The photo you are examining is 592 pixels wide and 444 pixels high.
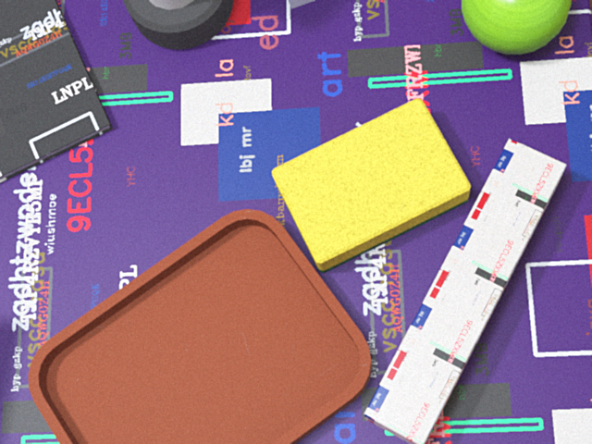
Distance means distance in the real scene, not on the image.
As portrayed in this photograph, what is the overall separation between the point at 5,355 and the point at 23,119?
0.169 meters

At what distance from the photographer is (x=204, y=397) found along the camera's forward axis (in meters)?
0.680

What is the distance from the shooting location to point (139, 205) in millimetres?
725

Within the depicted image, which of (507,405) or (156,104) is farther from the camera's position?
(156,104)

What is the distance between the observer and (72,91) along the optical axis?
74.5 centimetres

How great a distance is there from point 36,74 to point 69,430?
257 millimetres

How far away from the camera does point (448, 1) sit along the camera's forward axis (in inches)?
29.26

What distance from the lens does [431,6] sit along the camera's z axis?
2.439 feet

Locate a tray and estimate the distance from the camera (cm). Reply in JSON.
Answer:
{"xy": [206, 349], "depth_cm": 68.9}

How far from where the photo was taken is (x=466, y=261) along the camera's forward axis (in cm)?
65.2

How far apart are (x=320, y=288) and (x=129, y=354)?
0.137 m

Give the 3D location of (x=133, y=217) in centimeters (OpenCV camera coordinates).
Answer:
(-11.3, -0.3, 72.3)

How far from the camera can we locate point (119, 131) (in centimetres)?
74.3

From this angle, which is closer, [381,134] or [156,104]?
[381,134]

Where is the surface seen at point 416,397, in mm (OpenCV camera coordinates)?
(74, 107, 632)

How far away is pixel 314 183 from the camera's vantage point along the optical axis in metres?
0.683

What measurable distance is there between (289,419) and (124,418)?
0.358 feet

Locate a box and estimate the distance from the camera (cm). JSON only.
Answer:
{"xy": [464, 293], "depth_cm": 64.6}

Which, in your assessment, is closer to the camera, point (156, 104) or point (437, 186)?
point (437, 186)
